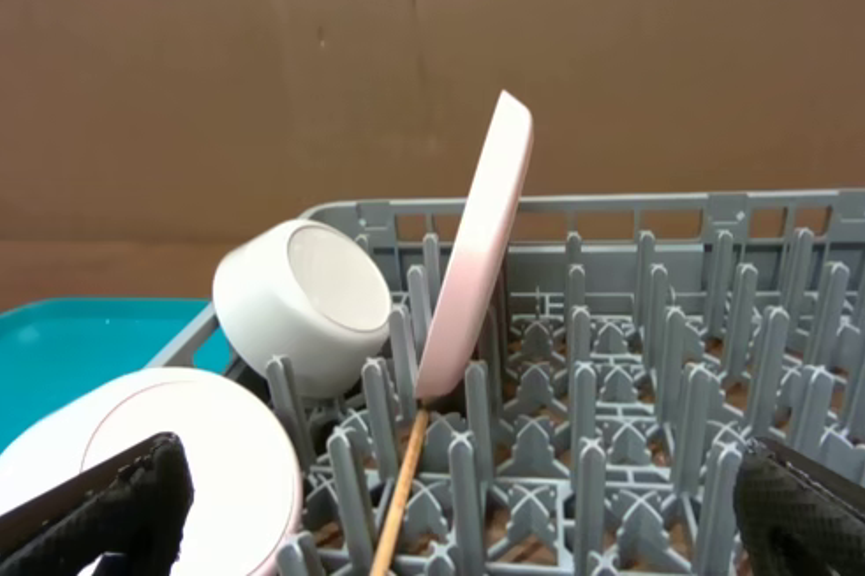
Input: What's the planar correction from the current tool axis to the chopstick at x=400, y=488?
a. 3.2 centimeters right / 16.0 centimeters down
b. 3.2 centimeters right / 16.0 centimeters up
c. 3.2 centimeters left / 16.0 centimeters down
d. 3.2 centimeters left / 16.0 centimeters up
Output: c
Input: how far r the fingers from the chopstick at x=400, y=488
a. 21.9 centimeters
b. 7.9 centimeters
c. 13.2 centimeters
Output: a
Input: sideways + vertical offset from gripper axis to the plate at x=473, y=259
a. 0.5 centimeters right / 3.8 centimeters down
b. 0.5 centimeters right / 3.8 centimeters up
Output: a
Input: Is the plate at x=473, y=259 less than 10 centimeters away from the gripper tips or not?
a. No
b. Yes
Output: a
